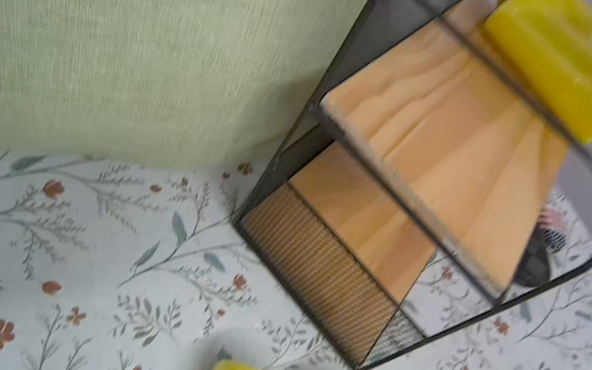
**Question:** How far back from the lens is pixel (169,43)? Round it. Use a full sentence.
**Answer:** From where the picture was taken, pixel (169,43) is about 25 cm away.

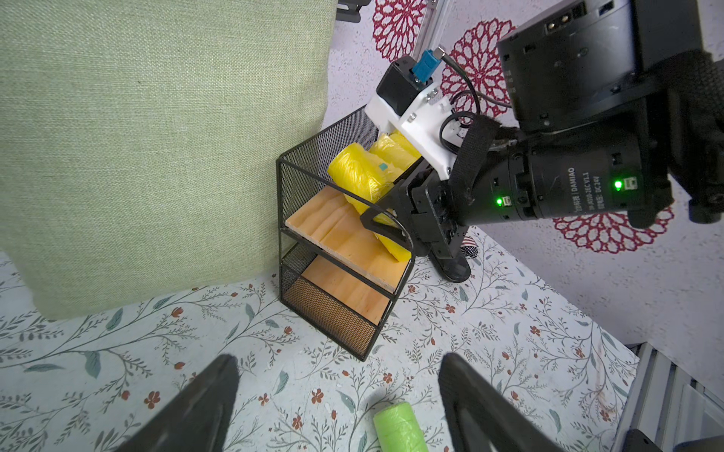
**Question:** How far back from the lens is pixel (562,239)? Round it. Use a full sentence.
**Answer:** From where the picture was taken, pixel (562,239) is about 58 cm away.

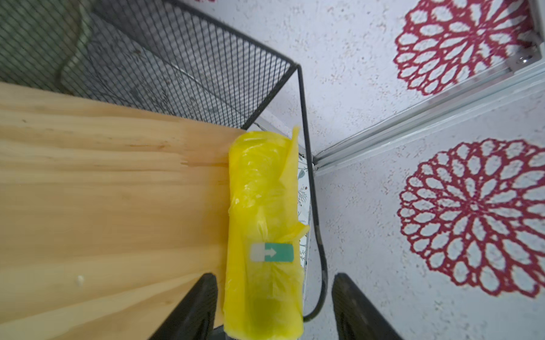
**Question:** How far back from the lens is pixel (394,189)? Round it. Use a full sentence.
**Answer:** From where the picture was taken, pixel (394,189) is about 39 cm away.

